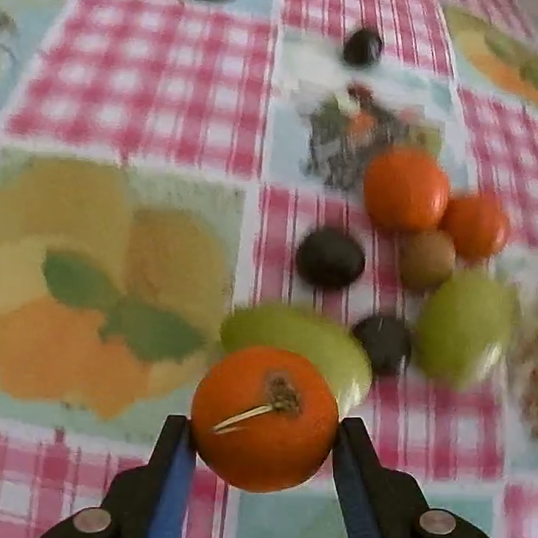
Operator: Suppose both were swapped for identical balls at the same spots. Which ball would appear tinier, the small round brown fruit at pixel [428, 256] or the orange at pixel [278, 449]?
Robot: The small round brown fruit.
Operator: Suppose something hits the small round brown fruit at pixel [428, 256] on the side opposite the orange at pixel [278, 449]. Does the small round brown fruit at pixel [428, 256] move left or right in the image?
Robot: Left.
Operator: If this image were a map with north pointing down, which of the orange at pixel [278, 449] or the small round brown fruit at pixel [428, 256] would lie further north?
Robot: The orange.
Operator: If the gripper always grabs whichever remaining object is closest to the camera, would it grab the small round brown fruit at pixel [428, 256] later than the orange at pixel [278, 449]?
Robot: Yes.
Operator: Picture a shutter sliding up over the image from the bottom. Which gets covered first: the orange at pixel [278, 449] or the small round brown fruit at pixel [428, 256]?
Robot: The orange.
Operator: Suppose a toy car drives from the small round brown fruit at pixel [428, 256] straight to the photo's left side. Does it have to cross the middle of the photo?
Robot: Yes.
